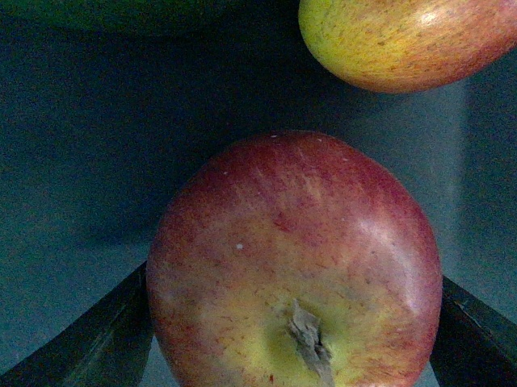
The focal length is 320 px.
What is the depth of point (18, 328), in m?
0.12
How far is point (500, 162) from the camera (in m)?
0.14
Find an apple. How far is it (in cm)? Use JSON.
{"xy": [295, 243], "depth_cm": 6.1}
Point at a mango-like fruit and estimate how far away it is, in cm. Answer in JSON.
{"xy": [412, 41], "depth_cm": 7.8}
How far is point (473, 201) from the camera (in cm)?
13.6
